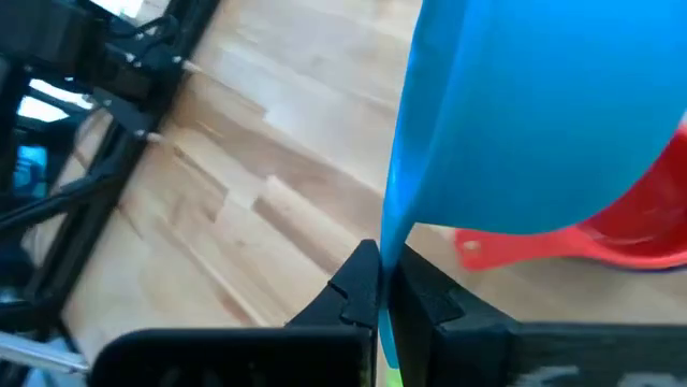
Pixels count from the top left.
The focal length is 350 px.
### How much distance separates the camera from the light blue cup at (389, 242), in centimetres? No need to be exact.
Around 9 cm.

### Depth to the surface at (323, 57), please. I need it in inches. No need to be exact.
Around 15 in.

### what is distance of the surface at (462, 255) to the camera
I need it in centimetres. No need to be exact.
Around 23 cm.

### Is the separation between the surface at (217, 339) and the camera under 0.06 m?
Yes.

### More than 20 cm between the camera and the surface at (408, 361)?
No.

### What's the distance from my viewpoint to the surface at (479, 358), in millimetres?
Around 46 mm.

